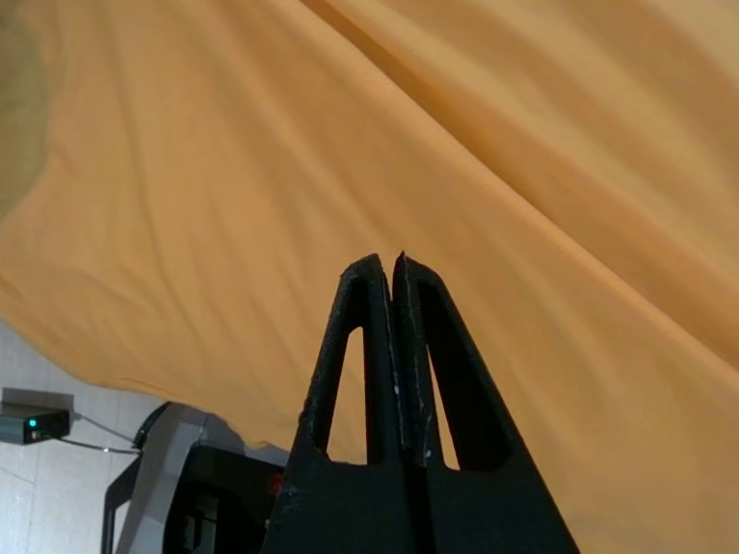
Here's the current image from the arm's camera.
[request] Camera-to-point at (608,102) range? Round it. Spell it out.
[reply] twenty-four centimetres
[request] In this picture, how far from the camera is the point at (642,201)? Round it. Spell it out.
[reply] twenty-four centimetres
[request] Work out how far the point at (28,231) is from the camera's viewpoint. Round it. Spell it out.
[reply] thirty-nine centimetres
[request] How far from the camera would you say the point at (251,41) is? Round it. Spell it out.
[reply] thirty-two centimetres
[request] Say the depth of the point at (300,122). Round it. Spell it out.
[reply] thirty-one centimetres
